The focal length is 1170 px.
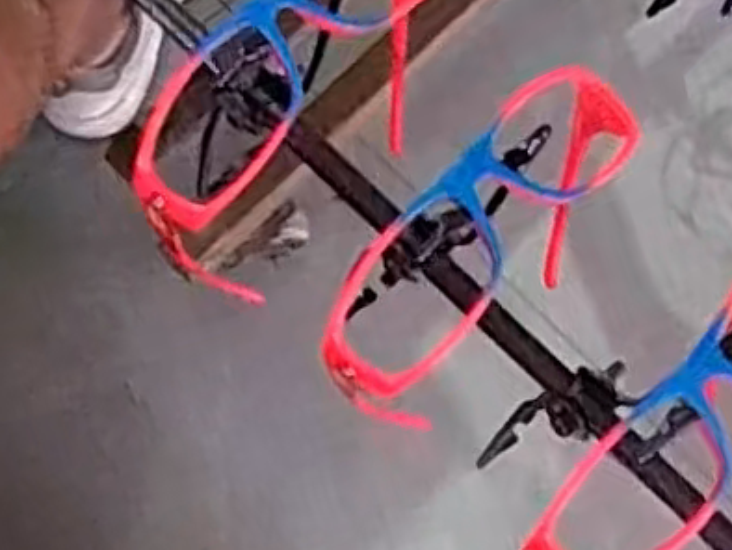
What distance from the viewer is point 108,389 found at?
2.749ft

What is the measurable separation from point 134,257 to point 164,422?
12.3 cm

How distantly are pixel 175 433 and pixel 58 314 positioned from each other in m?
0.12

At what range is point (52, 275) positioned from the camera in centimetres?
85.0

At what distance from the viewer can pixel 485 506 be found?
80.4cm

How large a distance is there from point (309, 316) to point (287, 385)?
52 mm

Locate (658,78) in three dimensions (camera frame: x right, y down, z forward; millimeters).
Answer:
(229, -153, 924)

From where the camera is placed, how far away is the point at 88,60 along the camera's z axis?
81.5 centimetres

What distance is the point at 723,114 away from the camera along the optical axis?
2.958ft

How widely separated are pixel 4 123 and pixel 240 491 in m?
0.32

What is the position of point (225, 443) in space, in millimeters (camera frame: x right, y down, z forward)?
(-101, 121, 836)

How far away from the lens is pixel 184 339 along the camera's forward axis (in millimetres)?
847

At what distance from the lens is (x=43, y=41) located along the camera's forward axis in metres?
0.68

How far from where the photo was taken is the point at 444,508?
812 millimetres

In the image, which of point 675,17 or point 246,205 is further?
point 675,17

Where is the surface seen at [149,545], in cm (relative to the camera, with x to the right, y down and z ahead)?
(-15.3, 19.1, 81.4)

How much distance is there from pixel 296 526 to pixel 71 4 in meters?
0.39

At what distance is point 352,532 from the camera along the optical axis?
0.82 meters

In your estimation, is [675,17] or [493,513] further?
[675,17]

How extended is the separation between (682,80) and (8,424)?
572 millimetres
